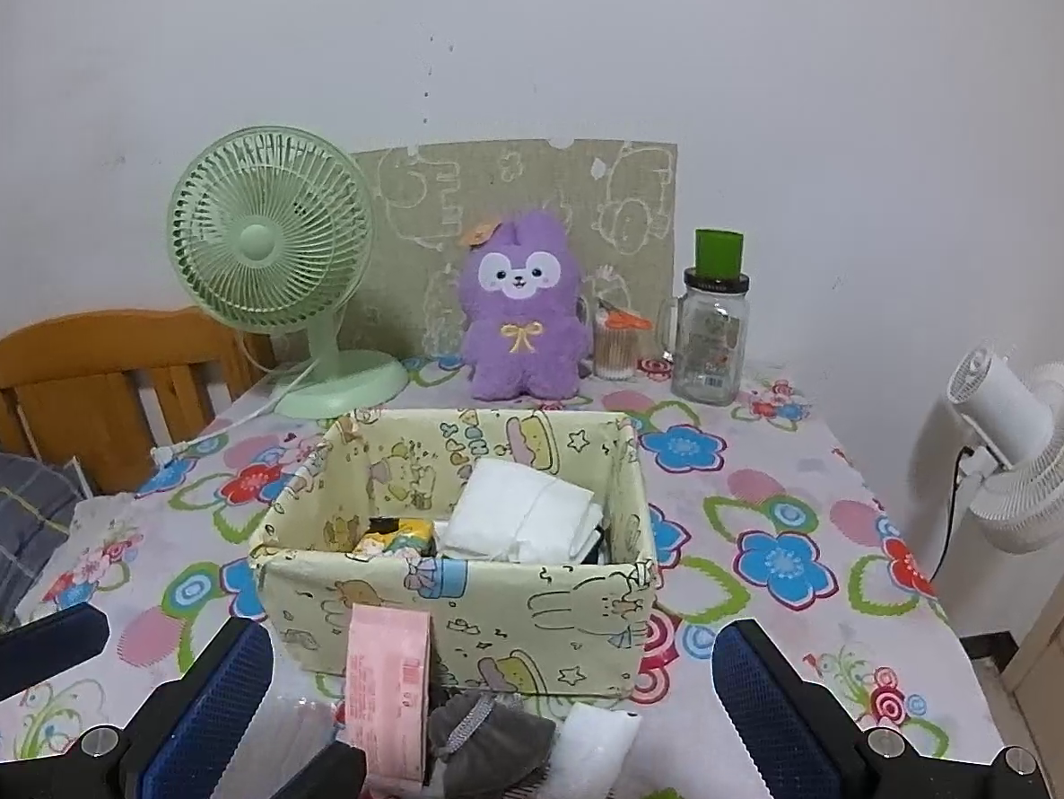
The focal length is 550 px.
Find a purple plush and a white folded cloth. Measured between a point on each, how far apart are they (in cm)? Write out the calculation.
Purple plush: pixel (518, 303), depth: about 56.8 cm
White folded cloth: pixel (523, 510), depth: about 31.6 cm
Offset across the image: about 19.9 cm
Depth offset = 56.8 - 31.6 = 25.2 cm
Total distance = sqrt(offset across the image^2 + depth offset^2) = sqrt(19.9^2 + 25.2^2) = 32.1 cm
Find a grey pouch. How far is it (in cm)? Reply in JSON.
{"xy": [487, 752], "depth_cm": 22.4}
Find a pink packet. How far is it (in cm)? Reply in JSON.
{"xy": [388, 698], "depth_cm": 23.8}
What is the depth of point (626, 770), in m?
0.24
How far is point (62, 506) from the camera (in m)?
0.79
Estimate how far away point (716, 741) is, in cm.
24.5
